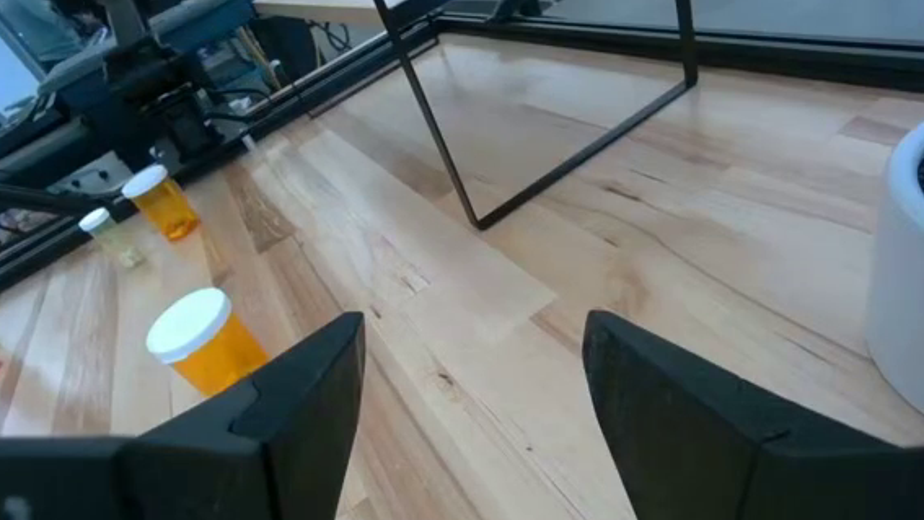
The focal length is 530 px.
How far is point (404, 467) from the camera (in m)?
0.234
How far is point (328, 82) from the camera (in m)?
0.709
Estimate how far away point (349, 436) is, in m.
0.092
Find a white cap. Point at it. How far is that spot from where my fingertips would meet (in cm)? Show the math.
Where the fingertips would meet: pixel (479, 332), depth ≈ 10.9 cm
White cap: pixel (191, 321), depth ≈ 26.7 cm
Ahead = object depth − fingertip depth = 26.7 − 10.9 = 15.8 cm
Right of the fingertips ≈ -13.1 cm
Down from the fingertips ≈ 2.2 cm
Total distance = √(ahead² + right² + down²) = √(15.8² + (-13.1)² + 2.2²) = 20.6 cm
